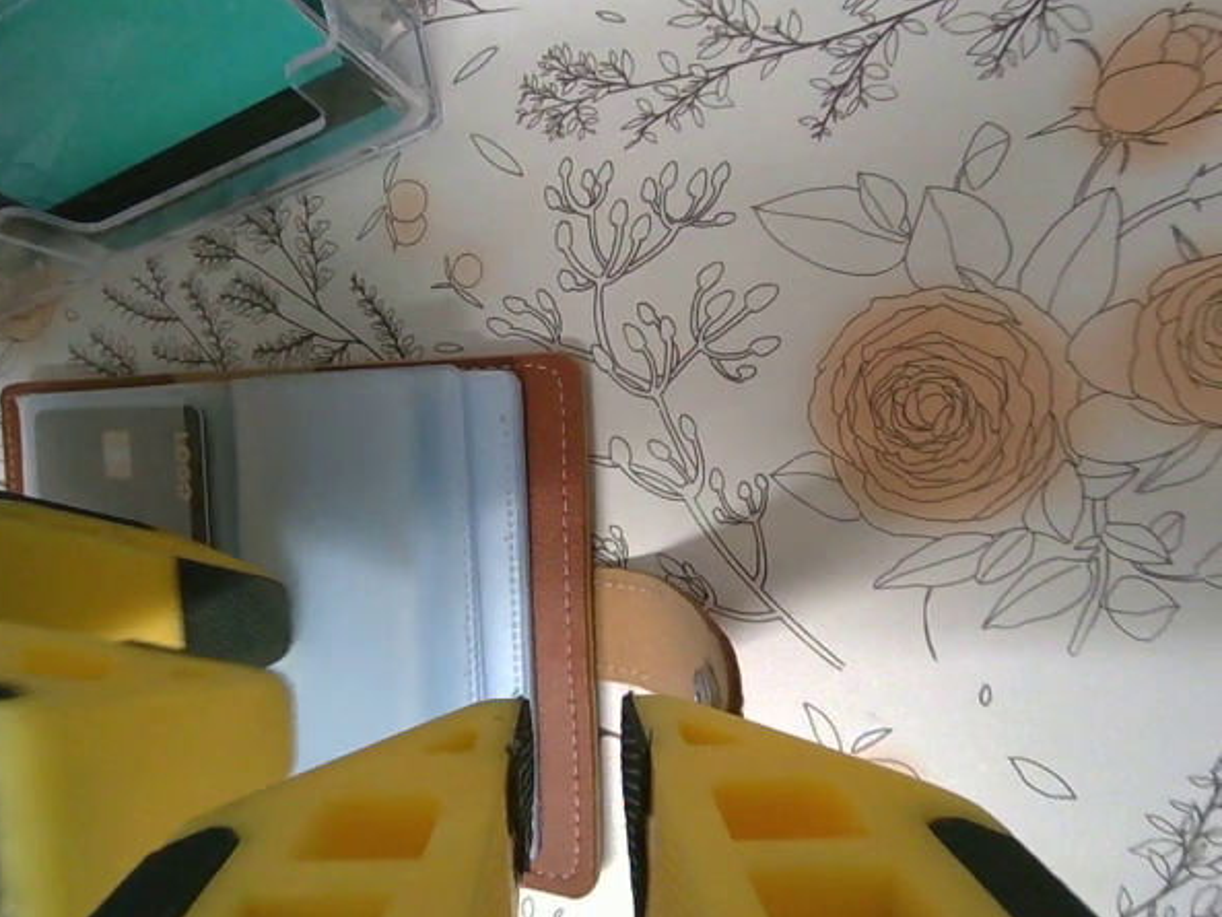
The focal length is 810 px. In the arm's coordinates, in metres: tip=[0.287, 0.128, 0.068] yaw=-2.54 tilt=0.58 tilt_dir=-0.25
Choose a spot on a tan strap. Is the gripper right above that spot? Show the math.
Tan strap: pixel (660, 643)
Going straight down, the gripper lands at: (696, 617)
Error right in the picture ≈ -0.008 m
Error up in the picture ≈ -0.006 m
Picture right, in the arm's axes = (cos(yaw), sin(yaw)) = (cos(-2.54), sin(-2.54)) = (-0.824, -0.566)
Picture up, in the arm's axes = (-sin(yaw), cos(yaw)) = (0.566, -0.824)
Move = error right × picture right + error up × picture up = -0.008 × (-0.824, -0.566) + (-0.006) × (0.566, -0.824) = (0.003, 0.009) m
Target = tip + move = (0.287, 0.128) + (0.003, 0.009) = (0.290, 0.137) m
Length of the move = √(0.003² + 0.009²) = 0.009 m
Lined up (within 0.02 m)? 0.009 < 0.02, so yes
